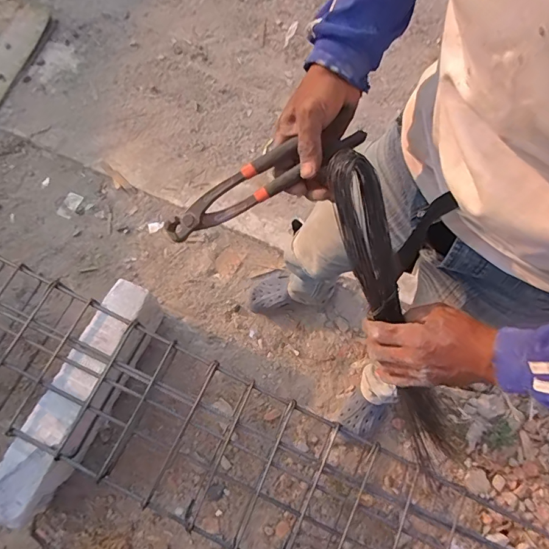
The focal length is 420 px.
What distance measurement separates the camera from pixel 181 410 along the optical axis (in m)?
1.147

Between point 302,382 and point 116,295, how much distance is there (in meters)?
0.564

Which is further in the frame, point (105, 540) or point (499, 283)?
point (105, 540)

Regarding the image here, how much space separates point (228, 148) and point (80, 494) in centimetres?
112.9

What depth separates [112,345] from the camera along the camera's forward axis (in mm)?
992

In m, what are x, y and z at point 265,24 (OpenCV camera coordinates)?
(-0.037, -0.999, 1.704)

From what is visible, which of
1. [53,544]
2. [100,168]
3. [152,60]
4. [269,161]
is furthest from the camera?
[152,60]

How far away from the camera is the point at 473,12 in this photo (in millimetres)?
253

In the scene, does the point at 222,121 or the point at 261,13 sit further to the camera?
the point at 261,13

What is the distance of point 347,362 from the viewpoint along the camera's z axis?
120.9 cm

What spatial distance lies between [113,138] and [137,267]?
0.486 m

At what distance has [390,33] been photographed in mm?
420

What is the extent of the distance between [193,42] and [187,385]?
4.320 ft

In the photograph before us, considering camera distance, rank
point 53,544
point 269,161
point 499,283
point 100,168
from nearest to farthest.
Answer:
point 269,161 → point 499,283 → point 53,544 → point 100,168

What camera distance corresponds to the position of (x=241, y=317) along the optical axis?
1.250 m

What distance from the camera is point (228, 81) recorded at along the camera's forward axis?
1573 mm

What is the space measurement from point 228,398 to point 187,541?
14.20 inches

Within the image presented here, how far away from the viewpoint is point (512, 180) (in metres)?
0.340

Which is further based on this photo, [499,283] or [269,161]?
[499,283]

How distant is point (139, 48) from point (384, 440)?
1648 millimetres

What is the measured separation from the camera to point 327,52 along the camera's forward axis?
1.316 ft

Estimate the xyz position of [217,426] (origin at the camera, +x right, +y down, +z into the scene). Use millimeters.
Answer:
(-156, 417, 1120)

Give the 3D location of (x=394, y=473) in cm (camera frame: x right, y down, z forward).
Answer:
(32.0, 53.2, 109.1)
